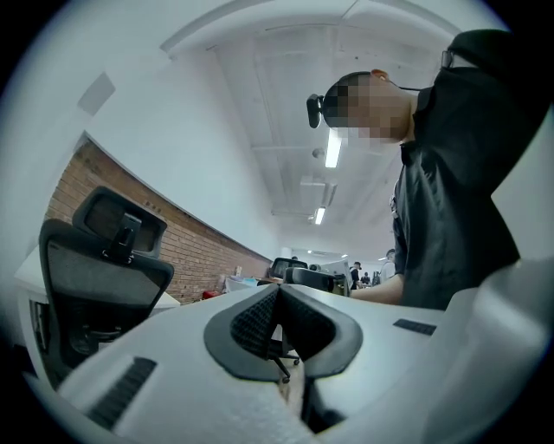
Which object, pixel (268, 119) or pixel (367, 169), has more distance to the camera? Answer in a sentence. That's pixel (367, 169).
For this image, determine the depth of pixel (228, 158). Answer in a sentence. The depth is 1.77 meters.
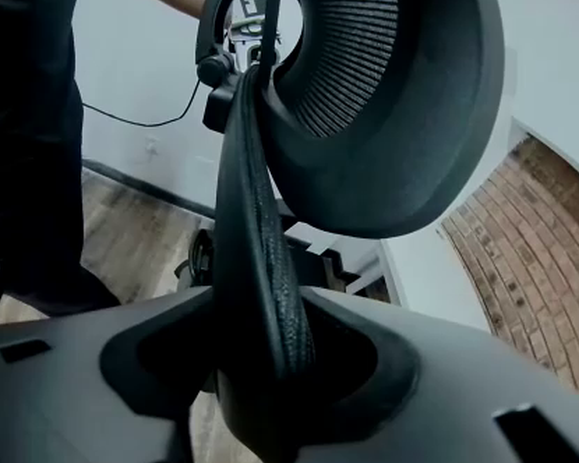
Which object, pixel (165, 99) or pixel (126, 236), has more distance to the camera? Answer in a sentence. That's pixel (126, 236).
For this image, determine the depth of pixel (369, 285). Answer in a sentence. The depth is 1.49 meters.
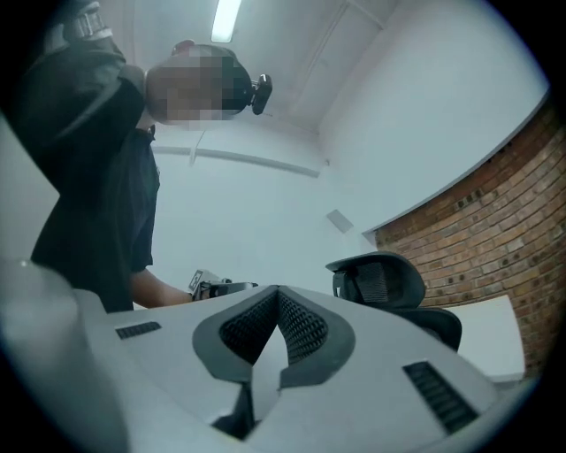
Which object, pixel (253, 240) or pixel (288, 111), has more distance to the camera? Answer in a sentence. That's pixel (288, 111).
For this image, determine the depth of pixel (354, 220). Answer in a sentence. The depth is 1.13 meters.
